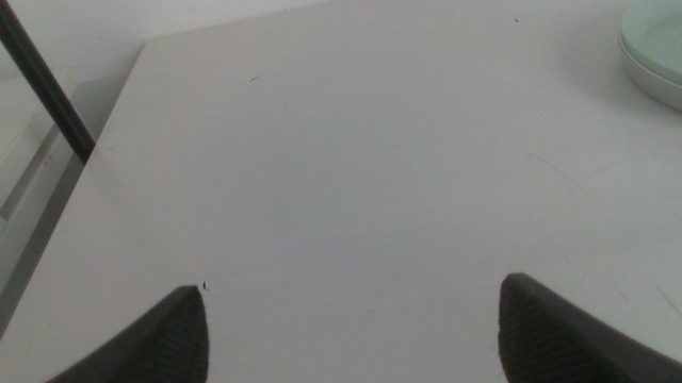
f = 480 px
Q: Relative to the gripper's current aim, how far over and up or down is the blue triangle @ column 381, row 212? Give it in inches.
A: There isn't a blue triangle in this view.
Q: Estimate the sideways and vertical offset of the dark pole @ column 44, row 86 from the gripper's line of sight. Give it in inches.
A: Left: 9.2 inches / up: 0.3 inches.
